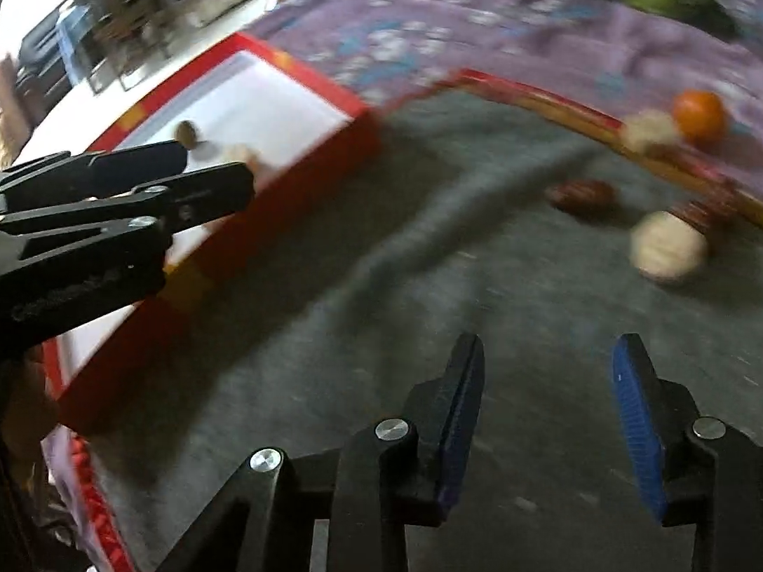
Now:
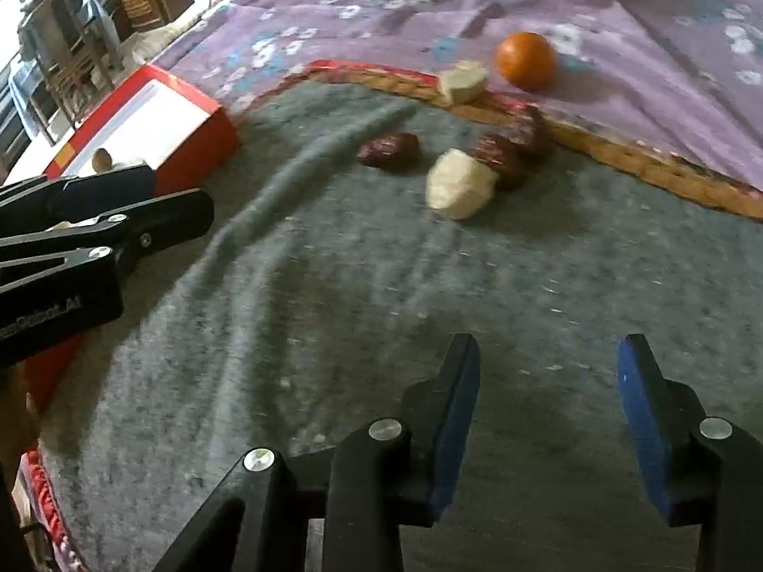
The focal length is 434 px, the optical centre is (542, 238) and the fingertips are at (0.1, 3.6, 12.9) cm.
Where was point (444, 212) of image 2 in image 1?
[656, 276]
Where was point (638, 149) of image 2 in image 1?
out of view
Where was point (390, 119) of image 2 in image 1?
[577, 159]
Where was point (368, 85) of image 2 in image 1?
[537, 112]
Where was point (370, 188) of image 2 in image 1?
[560, 233]
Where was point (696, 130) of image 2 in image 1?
out of view
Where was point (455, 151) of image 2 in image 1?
[669, 214]
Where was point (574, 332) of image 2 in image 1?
[761, 400]
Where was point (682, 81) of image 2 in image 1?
out of view
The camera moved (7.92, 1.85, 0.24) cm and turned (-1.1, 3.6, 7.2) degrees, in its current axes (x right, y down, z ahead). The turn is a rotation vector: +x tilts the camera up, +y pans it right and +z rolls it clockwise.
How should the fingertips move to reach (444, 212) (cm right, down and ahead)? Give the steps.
Same point in image 1: (656, 276)
Lens distortion: small
Corrected for the turn = (656, 276) rotated by (1.1, -3.6, -7.2) degrees = (630, 254)
Shift in x = 630 - 444 = 186 px
Pixels from centre = 630 - 542 = 88 px
Depth = (focal length * move right - pixels from centre * move ahead) / shift = (434 * 7.92 - 88 * 0.24) / 186 = (3437.28 - 21.12) / 186 = 3416.16 / 186 = 18.4 cm
Right of the camera = (x - centre x) * depth / focal length = (444 - 542) * 18.4 / 434 = -4.2 cm
Down from the camera = (y - centre y) * depth / focal length = (212 - 238) * 18.4 / 434 = -1.1 cm
From the fingertips = (right, down, depth) - fingertips = (-4.2, -1.1, 18.4) - (0.1, 3.6, 12.9) = (-4.3, -4.7, 5.5) cm
Between the fingers? no
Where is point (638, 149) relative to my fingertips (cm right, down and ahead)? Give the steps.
Same point in image 1: out of view, so can't triangulate
Estimated depth ~ 20.8 cm
Right of the camera ~ 4.8 cm
Down from the camera ~ -4.4 cm
From the fingertips = (right, down, depth) - fingertips = (4.8, -4.4, 20.8) - (0.1, 3.6, 12.9) = (4.7, -8.0, 7.9) cm
Between the fingers? no
